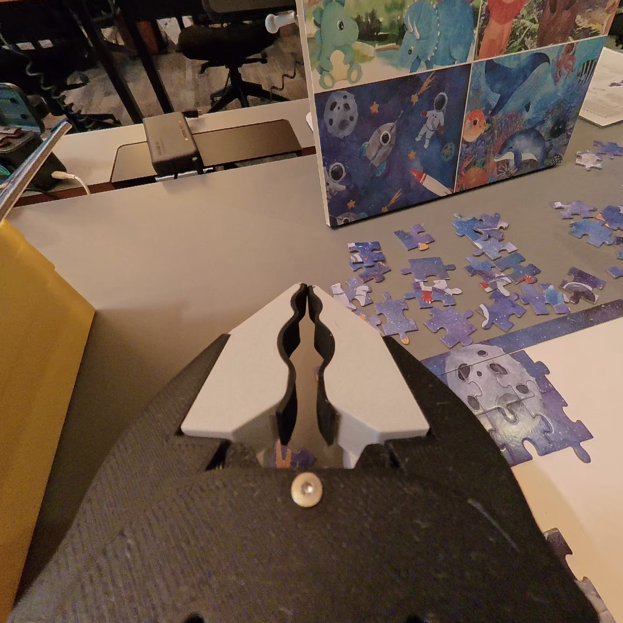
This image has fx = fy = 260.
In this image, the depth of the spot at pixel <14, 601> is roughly 5 inches.
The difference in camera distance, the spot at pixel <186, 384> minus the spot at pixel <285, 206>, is -9 inches.
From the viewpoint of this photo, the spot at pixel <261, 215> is 12 inches away.
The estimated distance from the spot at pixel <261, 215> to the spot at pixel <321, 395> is 10 inches.
